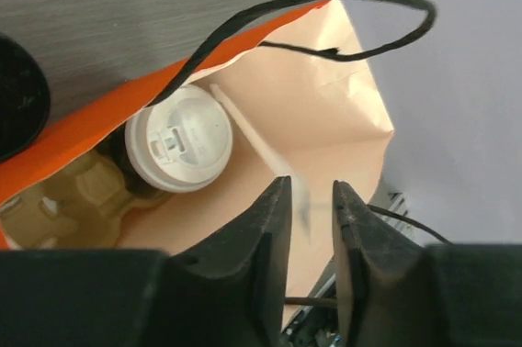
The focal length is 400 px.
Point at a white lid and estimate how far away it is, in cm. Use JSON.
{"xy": [179, 130], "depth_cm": 31.3}
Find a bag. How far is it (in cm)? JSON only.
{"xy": [306, 97], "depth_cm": 30.4}
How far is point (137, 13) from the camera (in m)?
0.429
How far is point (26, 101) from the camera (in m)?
0.279
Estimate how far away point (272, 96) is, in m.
0.325
